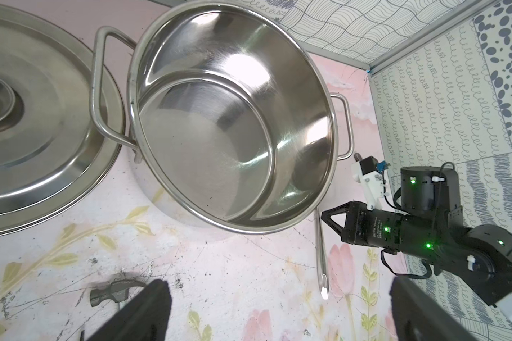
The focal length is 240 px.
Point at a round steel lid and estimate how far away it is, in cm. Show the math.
Pixel: (26, 155)
Edges: (29, 14), (29, 226)
Size in pixels = 226 − 14 = 212 px
Real size ≈ 25.8 cm
Depth = focal length × real size ÷ size in pixels = 240 × 25.8 ÷ 212 = 29.2 cm
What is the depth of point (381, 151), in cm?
70.0
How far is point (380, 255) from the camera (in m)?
0.599
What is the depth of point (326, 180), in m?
0.323
